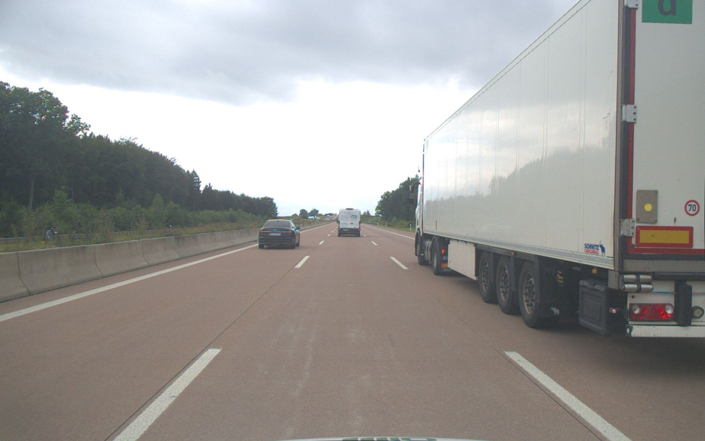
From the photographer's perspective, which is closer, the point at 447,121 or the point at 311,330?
the point at 311,330

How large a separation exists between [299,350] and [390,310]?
346 centimetres

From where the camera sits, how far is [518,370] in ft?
20.3

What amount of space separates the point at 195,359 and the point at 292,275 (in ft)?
31.8

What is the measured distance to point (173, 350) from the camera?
272 inches

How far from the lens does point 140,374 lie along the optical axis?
229 inches

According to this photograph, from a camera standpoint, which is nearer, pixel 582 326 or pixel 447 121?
pixel 582 326

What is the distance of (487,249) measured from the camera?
1137 centimetres

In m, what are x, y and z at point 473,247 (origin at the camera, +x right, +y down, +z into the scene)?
(2.43, 0.61, 12.54)

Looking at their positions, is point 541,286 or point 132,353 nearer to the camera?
point 132,353

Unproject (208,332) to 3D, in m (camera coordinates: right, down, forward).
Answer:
(-2.06, 1.50, 8.12)

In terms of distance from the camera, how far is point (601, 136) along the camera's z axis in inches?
245

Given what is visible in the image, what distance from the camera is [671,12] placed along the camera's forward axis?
16.2 ft

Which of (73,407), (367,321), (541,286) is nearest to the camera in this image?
(73,407)

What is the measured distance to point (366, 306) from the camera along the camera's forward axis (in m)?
10.6

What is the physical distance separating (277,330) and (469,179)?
5977 millimetres

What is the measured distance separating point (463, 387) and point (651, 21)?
11.7 ft

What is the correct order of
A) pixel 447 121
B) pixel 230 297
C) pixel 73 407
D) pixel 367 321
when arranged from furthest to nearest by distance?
1. pixel 447 121
2. pixel 230 297
3. pixel 367 321
4. pixel 73 407

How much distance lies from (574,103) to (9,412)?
6.34 m

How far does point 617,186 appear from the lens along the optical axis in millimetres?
5855

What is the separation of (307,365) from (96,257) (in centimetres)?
1065

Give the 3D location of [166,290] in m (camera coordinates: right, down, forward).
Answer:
(-4.06, 1.49, 12.52)

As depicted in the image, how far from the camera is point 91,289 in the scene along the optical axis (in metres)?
12.5
